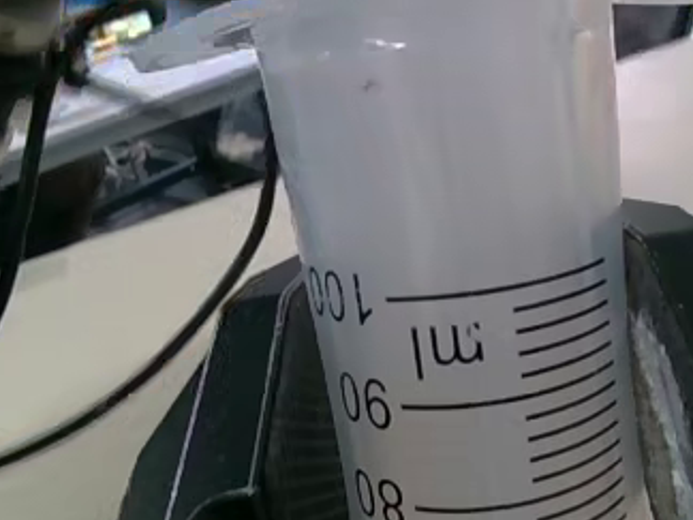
**What distance separates point (456, 399) from the camera? I need it in millimetres. Number only.**
76

**camera to point (362, 362) distance pls
I need it in millimetres. Number only.**
79

**In this image, is point (555, 180) over 53 millimeters away from the camera?**
yes

**Please give distance of point (362, 362) from point (520, 208). I need it in millimetres. Number only.**
20

**Point (520, 208) — depth? I need it in millimetres. Number only.**
73

**At what distance from the camera does point (484, 414) appear? I need it in millimetres. Number only.**
76

**Please tell me the depth of point (332, 195) as seen from the camera. I need it in millimetres. Number only.**
77

**what is distance of point (262, 52) to the camera
I need it in millimetres. Number only.**
79

